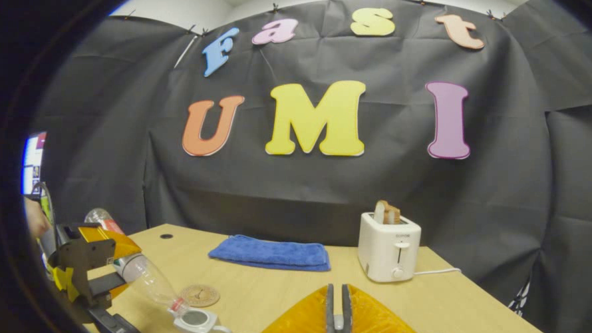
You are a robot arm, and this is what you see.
### Please report the distance between the lens and the folded blue cloth. Answer in cm. Number only.
65.2

### whats closer to the camera pixel (430, 164) or the white toaster
white toaster

### Tell me how far into the scene the wooden table located at (457, 320) sits, measured from the camera. Answer in cm. Number only.
22.0

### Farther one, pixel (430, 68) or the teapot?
not visible

